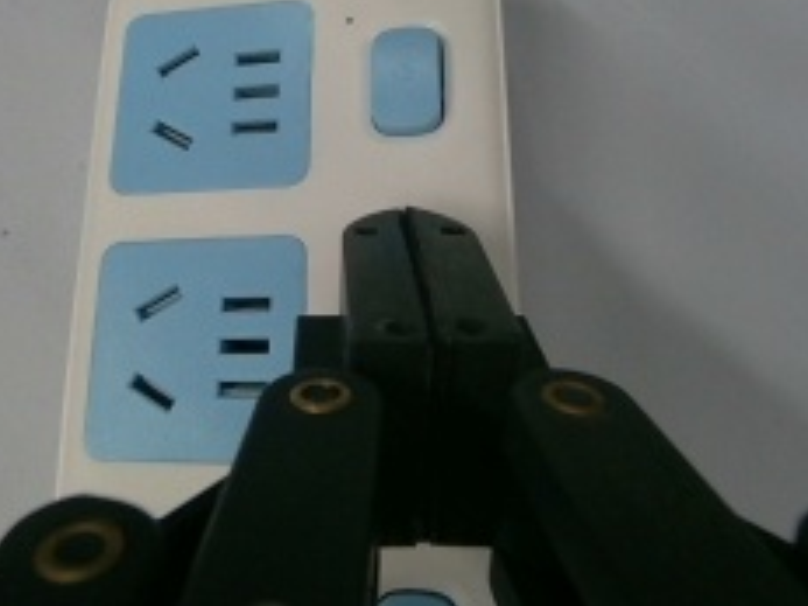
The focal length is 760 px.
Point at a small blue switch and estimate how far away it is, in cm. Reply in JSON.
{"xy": [410, 78], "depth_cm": 12.0}
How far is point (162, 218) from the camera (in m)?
0.12
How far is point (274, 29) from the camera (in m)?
0.13
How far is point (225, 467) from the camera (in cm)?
10.9
